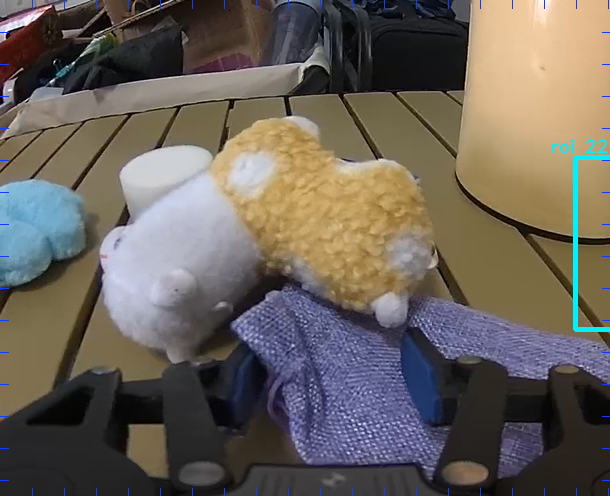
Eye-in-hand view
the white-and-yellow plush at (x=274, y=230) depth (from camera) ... 6.6 inches.
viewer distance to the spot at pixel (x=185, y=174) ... 10.2 inches.
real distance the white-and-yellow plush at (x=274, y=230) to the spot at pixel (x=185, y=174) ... 4.6 inches.
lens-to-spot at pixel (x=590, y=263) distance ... 8.2 inches.
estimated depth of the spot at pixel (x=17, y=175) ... 14.2 inches.
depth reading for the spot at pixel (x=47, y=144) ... 16.6 inches.
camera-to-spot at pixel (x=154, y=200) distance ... 10.1 inches.
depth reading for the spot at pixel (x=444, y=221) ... 9.9 inches.
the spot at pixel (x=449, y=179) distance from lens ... 11.5 inches.
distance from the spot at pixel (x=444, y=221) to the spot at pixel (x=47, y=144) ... 16.2 inches.
